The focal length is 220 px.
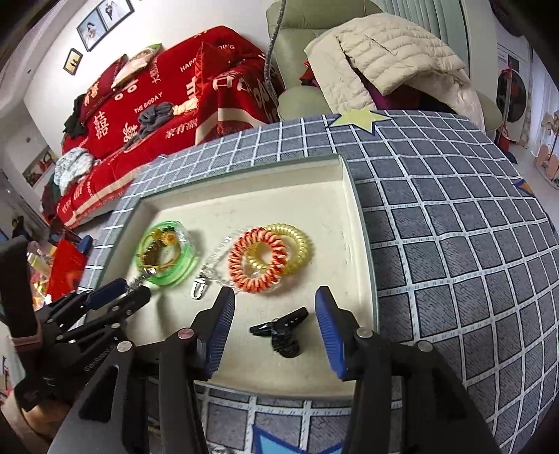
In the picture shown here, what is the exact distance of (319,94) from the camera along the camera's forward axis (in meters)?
0.548

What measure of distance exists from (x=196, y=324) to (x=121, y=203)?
1.379 feet

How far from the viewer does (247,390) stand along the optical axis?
101 millimetres

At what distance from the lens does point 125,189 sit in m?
1.117

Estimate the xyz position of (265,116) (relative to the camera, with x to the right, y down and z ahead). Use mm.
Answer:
(-33, -497, 779)

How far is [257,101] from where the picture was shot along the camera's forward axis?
75.5 centimetres

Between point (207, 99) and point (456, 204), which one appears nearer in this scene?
point (456, 204)

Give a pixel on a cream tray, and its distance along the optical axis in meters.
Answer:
(307,195), 0.226 meters

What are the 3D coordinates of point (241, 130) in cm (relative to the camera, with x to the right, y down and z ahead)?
(-13.3, -44.6, 80.0)

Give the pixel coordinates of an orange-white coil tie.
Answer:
(256, 265)

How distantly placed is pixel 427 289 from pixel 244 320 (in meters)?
0.149

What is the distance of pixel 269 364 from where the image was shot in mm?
136

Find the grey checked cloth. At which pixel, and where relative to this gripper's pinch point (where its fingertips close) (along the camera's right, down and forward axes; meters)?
(454,244), offset (0.162, -0.031, 0.014)

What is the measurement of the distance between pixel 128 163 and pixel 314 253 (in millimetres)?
1310

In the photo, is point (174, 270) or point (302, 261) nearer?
point (302, 261)

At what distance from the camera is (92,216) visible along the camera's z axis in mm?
1346

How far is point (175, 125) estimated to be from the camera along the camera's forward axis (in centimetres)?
93.3

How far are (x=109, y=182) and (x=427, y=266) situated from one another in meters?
1.593

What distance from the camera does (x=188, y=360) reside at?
0.064 m

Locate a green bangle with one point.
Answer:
[188, 265]

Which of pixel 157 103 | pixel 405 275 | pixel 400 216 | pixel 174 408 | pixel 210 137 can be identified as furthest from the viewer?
pixel 157 103

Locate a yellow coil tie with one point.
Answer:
(299, 243)
